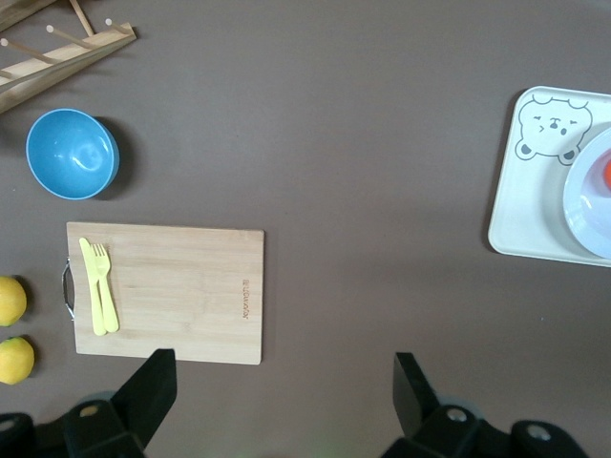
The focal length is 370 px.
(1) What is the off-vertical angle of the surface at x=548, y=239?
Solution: 89°
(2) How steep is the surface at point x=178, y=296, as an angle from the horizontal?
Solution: 0°
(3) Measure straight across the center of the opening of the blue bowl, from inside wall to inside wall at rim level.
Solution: 12.2 centimetres
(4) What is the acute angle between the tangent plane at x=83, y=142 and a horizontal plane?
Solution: 16°
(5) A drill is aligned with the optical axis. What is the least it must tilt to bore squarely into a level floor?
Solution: 9°
